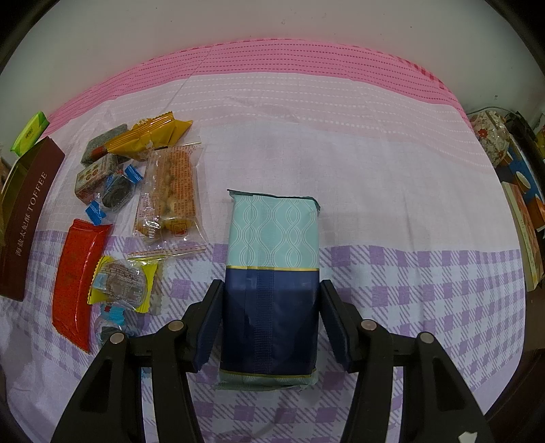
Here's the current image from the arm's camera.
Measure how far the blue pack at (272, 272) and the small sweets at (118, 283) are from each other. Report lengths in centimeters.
9.7 centimetres
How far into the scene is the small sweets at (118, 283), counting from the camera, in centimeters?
10.3 centimetres
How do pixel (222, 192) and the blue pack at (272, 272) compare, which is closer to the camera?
the blue pack at (272, 272)
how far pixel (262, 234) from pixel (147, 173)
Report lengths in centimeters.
10.1 centimetres
